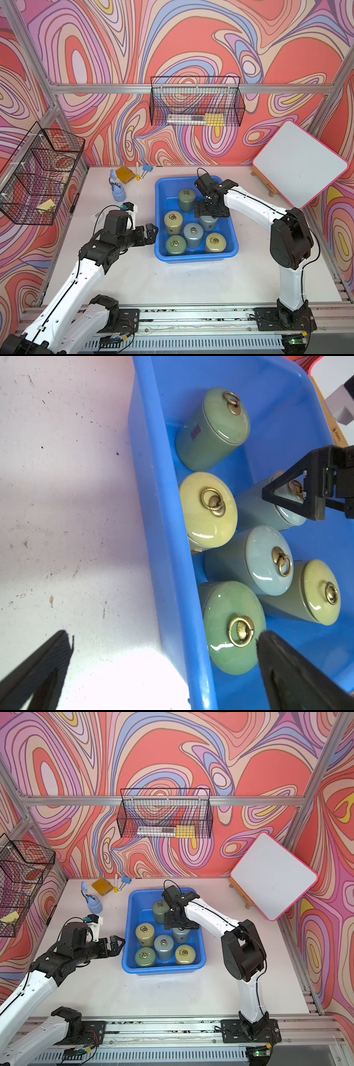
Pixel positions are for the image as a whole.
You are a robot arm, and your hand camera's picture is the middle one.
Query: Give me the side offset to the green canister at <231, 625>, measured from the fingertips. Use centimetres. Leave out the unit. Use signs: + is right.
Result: 6.5
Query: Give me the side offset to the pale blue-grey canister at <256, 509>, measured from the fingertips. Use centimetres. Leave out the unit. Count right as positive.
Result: 13.5
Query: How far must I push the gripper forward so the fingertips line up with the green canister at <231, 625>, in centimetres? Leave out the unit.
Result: 6.7
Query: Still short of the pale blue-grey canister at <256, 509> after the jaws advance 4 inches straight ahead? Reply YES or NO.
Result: YES
